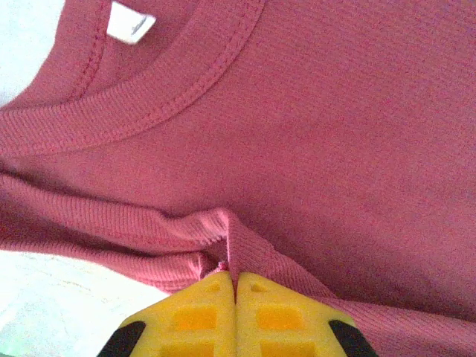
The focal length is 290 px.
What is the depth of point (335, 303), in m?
0.12
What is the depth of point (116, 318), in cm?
16.6
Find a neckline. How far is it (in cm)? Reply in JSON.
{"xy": [109, 115], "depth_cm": 11.5}
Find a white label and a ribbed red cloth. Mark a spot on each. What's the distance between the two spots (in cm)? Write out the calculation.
White label: at (129, 25), depth ≈ 10.2 cm
Ribbed red cloth: at (286, 141), depth ≈ 11.1 cm
Offset in the image plane ≈ 6.9 cm
Depth offset = 11.1 - 10.2 = 0.9 cm
Distance = sqrt(offset in the image plane^2 + depth offset^2) = sqrt(6.9^2 + 0.9^2) = 7.0 cm
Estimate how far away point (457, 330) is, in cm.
11.6
